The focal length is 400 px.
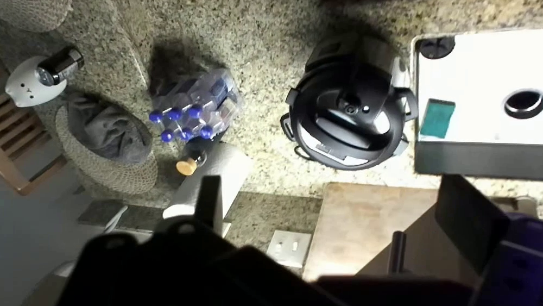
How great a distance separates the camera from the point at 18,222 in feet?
5.263

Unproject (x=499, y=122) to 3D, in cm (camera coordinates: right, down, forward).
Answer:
(63.1, -8.6, 112.6)

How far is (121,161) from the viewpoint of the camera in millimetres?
1232

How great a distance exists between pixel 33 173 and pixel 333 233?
129.6cm

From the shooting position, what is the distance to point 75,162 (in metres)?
1.408

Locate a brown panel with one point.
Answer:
(433, 243)

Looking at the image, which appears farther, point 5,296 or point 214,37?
point 5,296

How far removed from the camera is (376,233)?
107.1 centimetres

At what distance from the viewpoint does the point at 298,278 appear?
87 millimetres

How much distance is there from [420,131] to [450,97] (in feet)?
0.442

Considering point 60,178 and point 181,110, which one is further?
point 60,178

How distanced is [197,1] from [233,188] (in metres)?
0.547

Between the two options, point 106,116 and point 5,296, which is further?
point 5,296

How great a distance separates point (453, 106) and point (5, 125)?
61.47 inches

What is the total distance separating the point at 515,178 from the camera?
41.40 inches

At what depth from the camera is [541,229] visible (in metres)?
0.117

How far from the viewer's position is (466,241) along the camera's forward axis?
0.141 m

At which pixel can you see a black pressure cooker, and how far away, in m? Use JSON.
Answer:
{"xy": [348, 113], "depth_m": 0.743}

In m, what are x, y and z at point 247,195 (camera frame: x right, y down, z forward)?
(-0.085, 0.148, 1.391)

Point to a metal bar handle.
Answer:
(396, 250)

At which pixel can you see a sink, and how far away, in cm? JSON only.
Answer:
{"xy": [484, 70], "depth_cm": 104.1}
